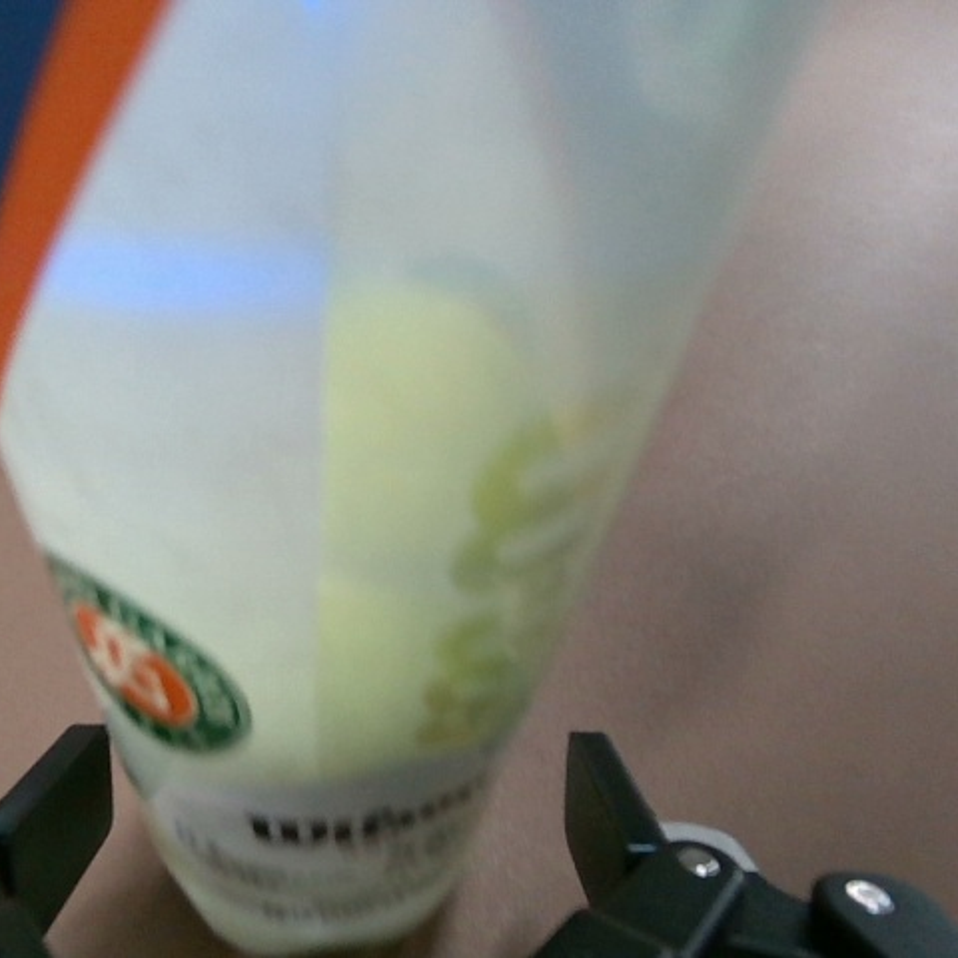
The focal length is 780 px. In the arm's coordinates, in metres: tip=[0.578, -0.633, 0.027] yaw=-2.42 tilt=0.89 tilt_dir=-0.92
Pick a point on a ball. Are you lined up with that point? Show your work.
Ball: pixel (414, 521)
Going straight down, the gripper lands at: (337, 835)
Offset right in the picture ≈ 0.005 m
Offset up in the picture ≈ -0.022 m, after correcting for the viewing angle (in raw pixels, the point is above the landing spot)
Picture right, in the arm's axes = (cos(yaw), sin(yaw)) = (cos(-2.42), sin(-2.42)) = (-0.751, -0.661)
Picture up, in the arm's axes = (-sin(yaw), cos(yaw)) = (0.661, -0.751)
Move = offset right × picture right + offset up × picture up = 0.005 × (-0.751, -0.661) + (-0.022) × (0.661, -0.751) = (-0.018, 0.013) m
Target = tip + move = (0.578, -0.633) + (-0.018, 0.013) = (0.560, -0.620) m
Length of the move = √((-0.018)² + 0.013²) = 0.022 m
Lined up (within 0.02 m)? 0.022 ≥ 0.02, so no
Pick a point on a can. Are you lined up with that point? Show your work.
Can: pixel (244, 402)
Going straight down, the gripper lands at: (337, 835)
Offset right in the picture ≈ -0.011 m
Offset up in the picture ≈ -0.022 m, after correcting for the viewing angle (in raw pixels, the point is above the landing spot)
Picture right, in the arm's axes = (cos(yaw), sin(yaw)) = (cos(-2.42), sin(-2.42)) = (-0.751, -0.661)
Picture up, in the arm's axes = (-sin(yaw), cos(yaw)) = (0.661, -0.751)
Move = offset right × picture right + offset up × picture up = -0.011 × (-0.751, -0.661) + (-0.022) × (0.661, -0.751) = (-0.006, 0.024) m
Target = tip + move = (0.578, -0.633) + (-0.006, 0.024) = (0.572, -0.609) m
Length of the move = √((-0.006)² + 0.024²) = 0.025 m
Lined up (within 0.02 m)? 0.025 ≥ 0.02, so no
